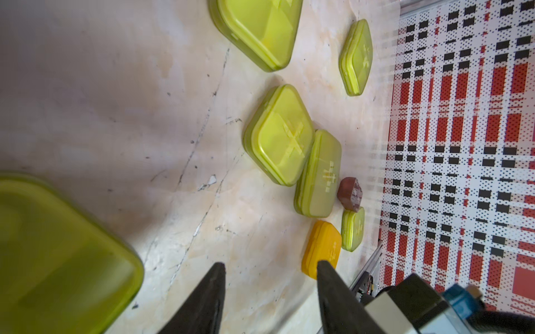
How far up or down in the gripper frame must the TCP shift to be aligned with the lime-green pillbox seen at (x=58, y=254)? In millimeters, please. Roughly is fine. Answer in JSON. Count up as positive.
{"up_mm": 29}
how far left or right do the fingers have to go to be in line with the lime-green pillbox seen at (x=58, y=254)
In millimeters, please. Roughly is fine. Answer in JSON. Positive means right.
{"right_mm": -78}
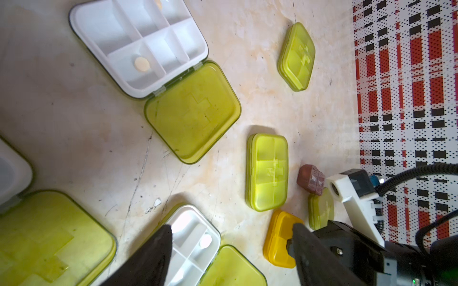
How far up or down in the gripper frame must the TCP shift to be aligned with the open tray seen at (x=196, y=235)? In millimeters, please. Roughly is fine. Answer in JSON. Positive means up.
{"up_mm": -58}
how far left or right do the fingers have to go to be in line with the open tray seen at (x=196, y=235)
In millimeters, please. Roughly is fine. Answer in JSON. Count right as positive.
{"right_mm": -33}
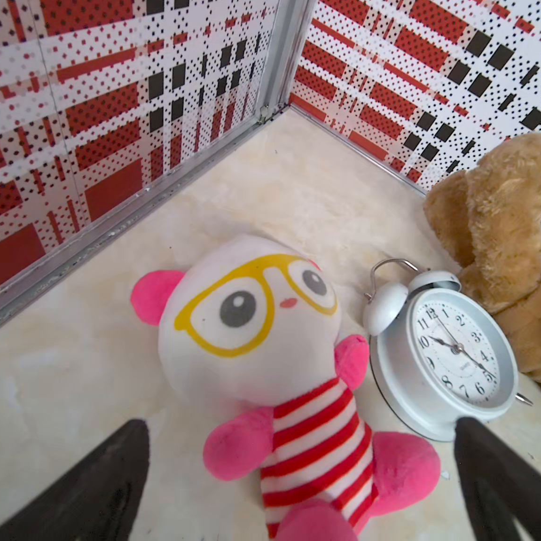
how far left or right do the fingers have to go to be in line with the pink plush seen at (x=272, y=368)
In millimeters, please. Roughly is fine. Answer in JSON. Use signs: + is right.
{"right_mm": -14}
